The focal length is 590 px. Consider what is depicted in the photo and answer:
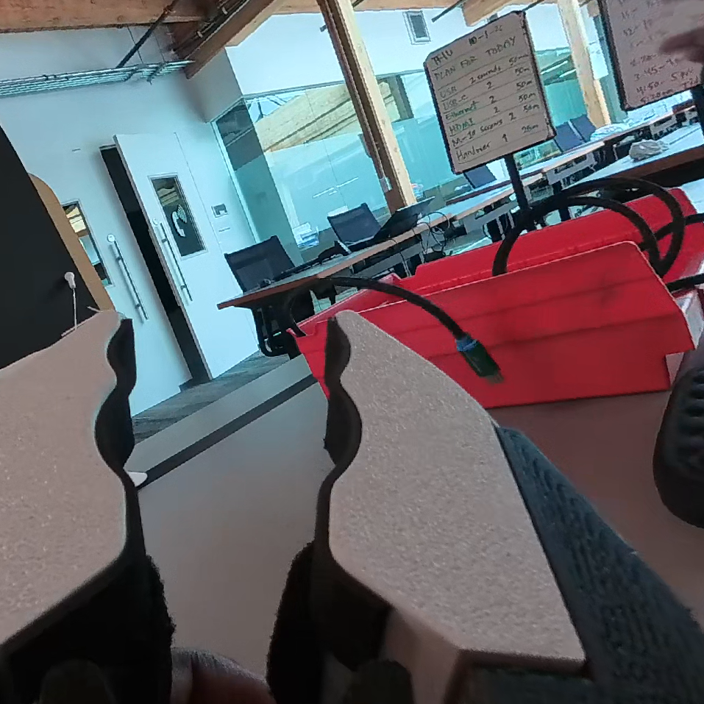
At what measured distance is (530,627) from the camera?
0.069 m

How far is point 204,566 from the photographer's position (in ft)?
1.212

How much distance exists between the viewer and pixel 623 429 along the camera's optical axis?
0.397m

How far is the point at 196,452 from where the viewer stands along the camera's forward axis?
0.636 meters

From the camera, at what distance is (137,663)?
0.150 meters

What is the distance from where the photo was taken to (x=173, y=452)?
66.5 centimetres

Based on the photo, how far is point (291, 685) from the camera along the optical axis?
217 millimetres

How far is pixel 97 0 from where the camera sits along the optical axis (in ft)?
14.995

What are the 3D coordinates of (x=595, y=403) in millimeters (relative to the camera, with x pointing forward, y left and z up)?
(448, -155, -36)

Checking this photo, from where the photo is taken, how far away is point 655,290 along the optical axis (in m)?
0.404
